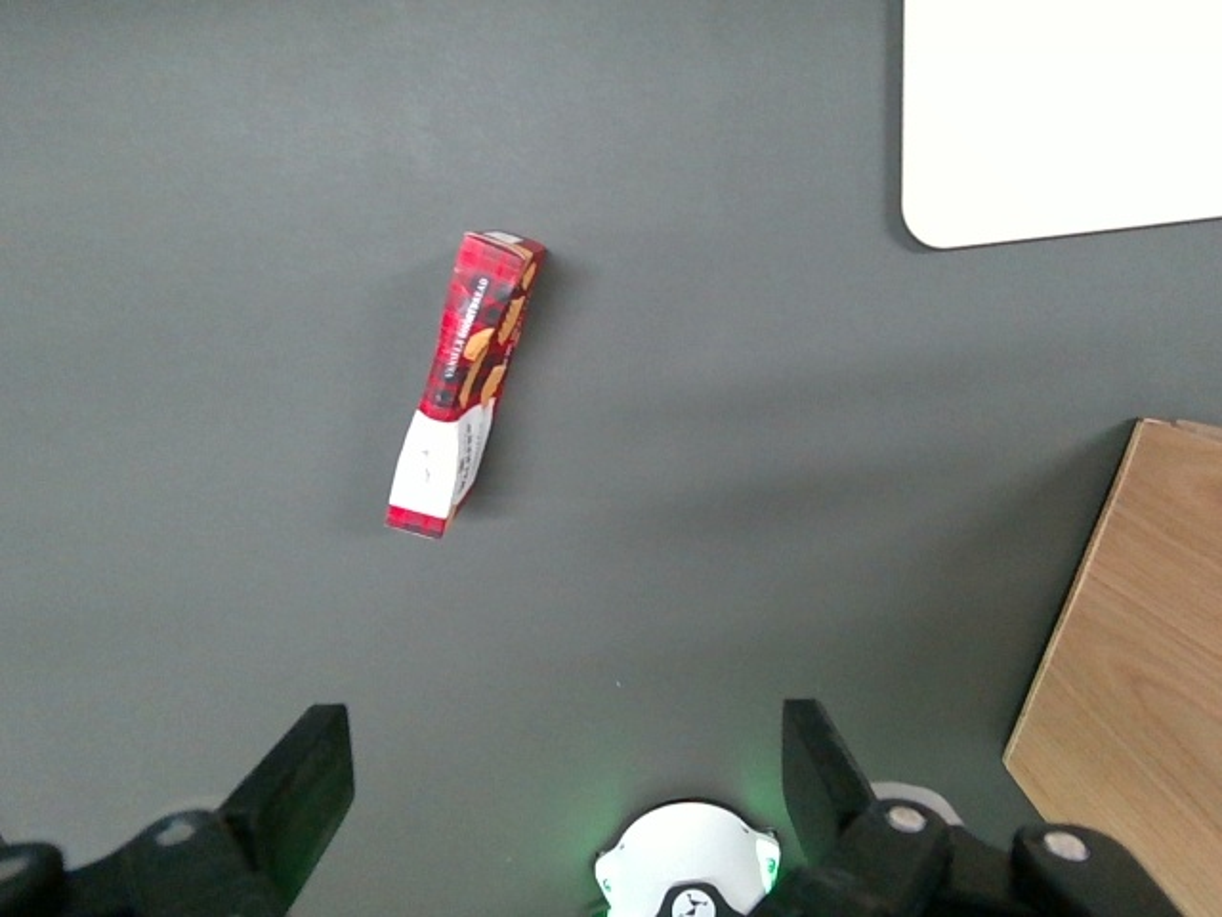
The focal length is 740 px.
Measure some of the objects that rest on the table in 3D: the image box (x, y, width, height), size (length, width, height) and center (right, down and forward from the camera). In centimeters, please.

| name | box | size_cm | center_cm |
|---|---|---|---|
| red snack box | [386, 231, 160, 308] | [20.4, 4.9, 10.3] | [-9.9, -5.8, 52.7] |

